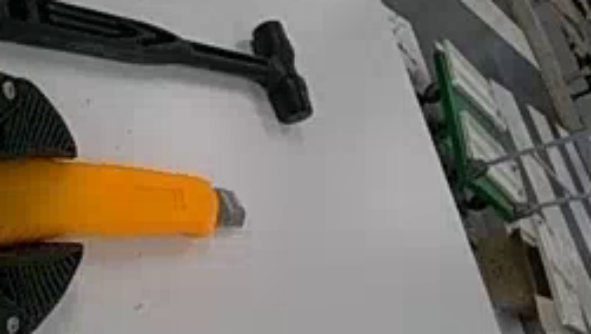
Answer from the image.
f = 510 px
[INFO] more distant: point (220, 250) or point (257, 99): point (257, 99)
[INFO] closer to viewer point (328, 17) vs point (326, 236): point (326, 236)
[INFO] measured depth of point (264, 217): 28.1 centimeters
